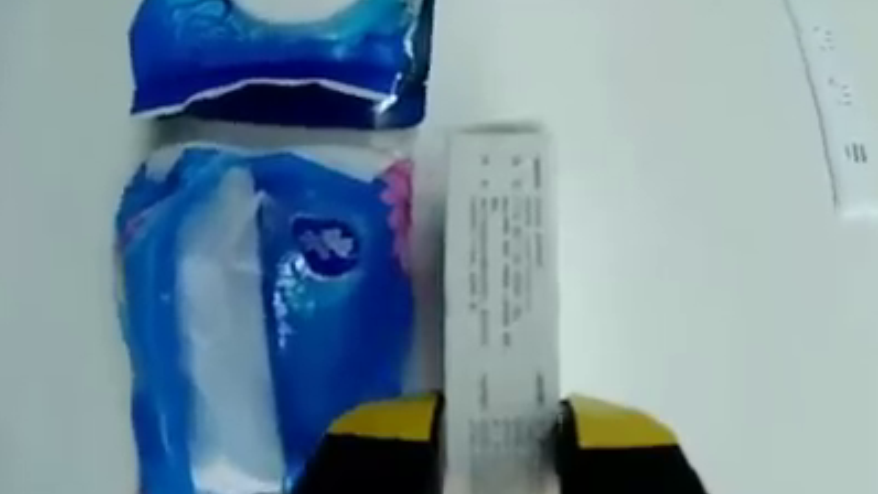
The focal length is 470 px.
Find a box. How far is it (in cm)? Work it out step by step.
Position in the image: (499, 219)
Endpoints: (444, 346), (557, 346)
Size in the image = 557 − 444 = 113 px
True size ≈ 2.7 cm
Distance from the camera = focal length × true size / size in the image = 470 × 2.7 / 113 = 11.2 cm
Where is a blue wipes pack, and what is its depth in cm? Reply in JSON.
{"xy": [285, 14], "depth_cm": 14.2}
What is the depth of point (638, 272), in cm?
18.6
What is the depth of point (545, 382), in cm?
10.2
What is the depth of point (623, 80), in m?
0.21
